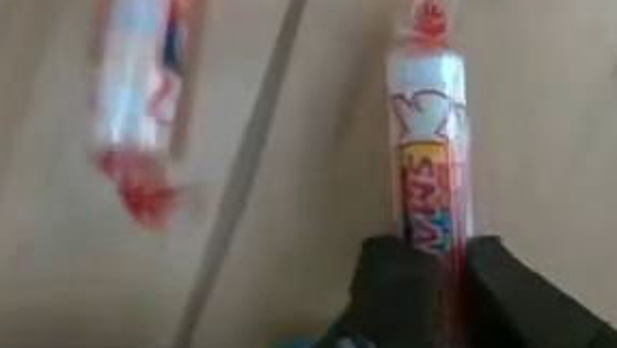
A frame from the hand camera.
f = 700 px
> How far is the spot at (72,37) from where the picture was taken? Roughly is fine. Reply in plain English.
I'd say 107 mm.
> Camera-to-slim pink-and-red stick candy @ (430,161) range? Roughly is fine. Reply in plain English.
Approximately 99 mm.
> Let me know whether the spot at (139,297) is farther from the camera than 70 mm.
yes
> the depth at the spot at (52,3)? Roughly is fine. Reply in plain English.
Maybe 107 mm.
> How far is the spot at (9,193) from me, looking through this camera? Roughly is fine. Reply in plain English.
Roughly 108 mm from the viewpoint.
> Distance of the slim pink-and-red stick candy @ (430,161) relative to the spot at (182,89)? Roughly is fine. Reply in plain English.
approx 38 mm
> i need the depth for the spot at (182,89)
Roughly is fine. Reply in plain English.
107 mm, roughly.
